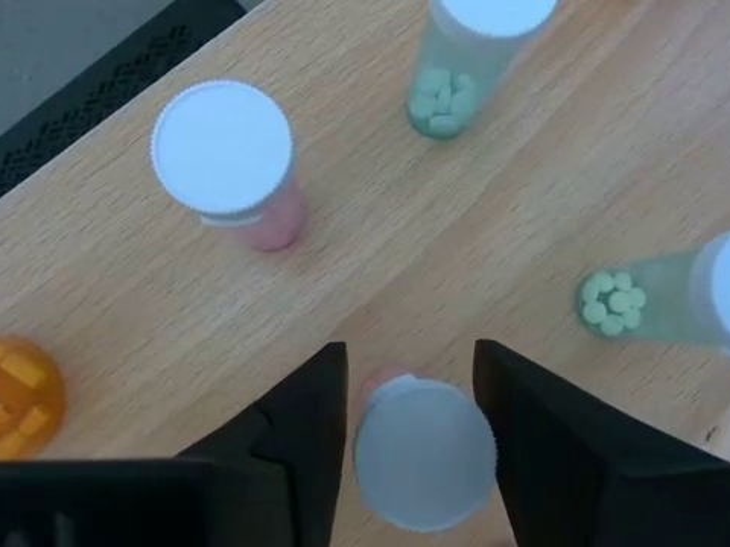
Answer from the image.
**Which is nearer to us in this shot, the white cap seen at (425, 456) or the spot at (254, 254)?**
white cap seen at (425, 456)

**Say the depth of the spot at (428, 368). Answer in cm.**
14.9

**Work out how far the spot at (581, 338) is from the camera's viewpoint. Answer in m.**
0.153

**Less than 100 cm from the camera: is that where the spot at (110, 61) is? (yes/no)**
Yes.

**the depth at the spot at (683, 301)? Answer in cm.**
10.2

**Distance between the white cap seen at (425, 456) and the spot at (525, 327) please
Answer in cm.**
7.7

